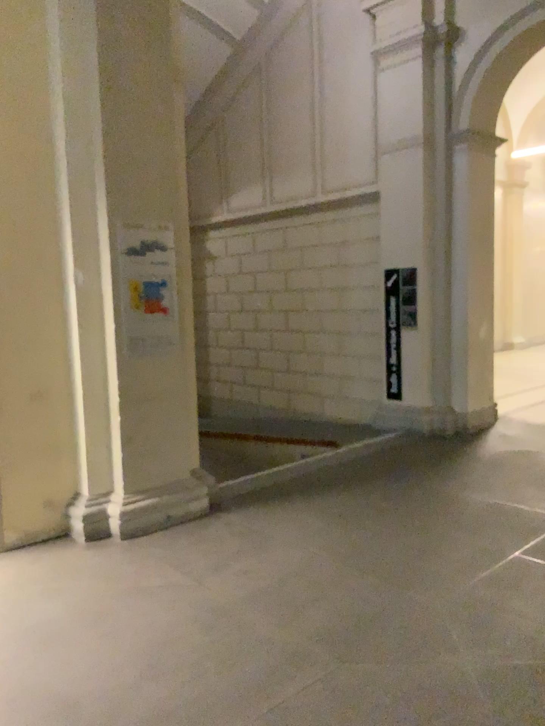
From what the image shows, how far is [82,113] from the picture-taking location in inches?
151

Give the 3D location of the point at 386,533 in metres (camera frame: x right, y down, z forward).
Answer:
(0.72, 1.10, 3.91)

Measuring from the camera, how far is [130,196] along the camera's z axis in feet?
13.2

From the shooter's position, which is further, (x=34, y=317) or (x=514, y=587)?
(x=34, y=317)

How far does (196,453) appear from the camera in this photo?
4.57m

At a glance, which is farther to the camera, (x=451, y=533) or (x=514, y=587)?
(x=451, y=533)

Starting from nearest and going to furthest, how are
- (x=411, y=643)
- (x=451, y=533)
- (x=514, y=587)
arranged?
(x=411, y=643), (x=514, y=587), (x=451, y=533)

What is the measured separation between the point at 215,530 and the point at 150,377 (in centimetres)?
112

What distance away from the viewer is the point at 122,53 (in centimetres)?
393

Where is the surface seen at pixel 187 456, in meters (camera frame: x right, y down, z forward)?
(-0.63, 0.69, 4.44)

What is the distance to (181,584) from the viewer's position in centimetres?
332

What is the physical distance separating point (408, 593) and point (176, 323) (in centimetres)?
227

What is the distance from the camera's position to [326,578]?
10.9ft

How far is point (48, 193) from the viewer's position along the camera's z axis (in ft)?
12.8

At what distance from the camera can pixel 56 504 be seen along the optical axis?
409cm

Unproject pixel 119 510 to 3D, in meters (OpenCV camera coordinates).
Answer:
(-1.02, 0.99, 4.05)

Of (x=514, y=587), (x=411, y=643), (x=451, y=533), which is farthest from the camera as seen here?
(x=451, y=533)

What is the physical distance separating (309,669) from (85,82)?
352 cm

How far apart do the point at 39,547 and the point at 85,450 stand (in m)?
0.67

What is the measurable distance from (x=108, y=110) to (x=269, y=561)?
9.74 feet

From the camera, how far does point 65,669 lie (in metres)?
2.58

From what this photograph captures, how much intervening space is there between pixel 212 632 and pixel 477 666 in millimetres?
1160
